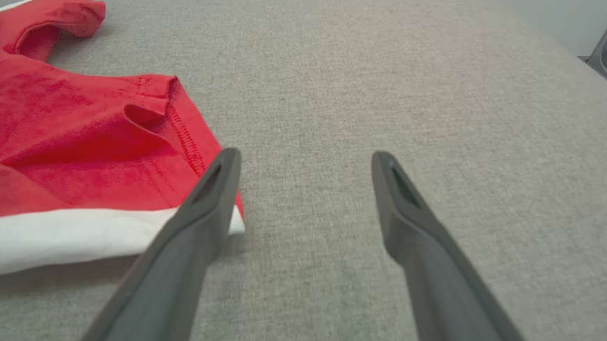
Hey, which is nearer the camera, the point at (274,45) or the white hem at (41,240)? the white hem at (41,240)
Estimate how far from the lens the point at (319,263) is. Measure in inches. roughly 5.6 in
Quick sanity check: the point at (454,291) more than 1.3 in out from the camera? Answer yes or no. yes
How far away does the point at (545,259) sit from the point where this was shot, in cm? roughly 14.1 cm
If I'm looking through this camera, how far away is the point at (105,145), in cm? roughly 16.2 cm
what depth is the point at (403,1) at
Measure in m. roughly 0.310 m
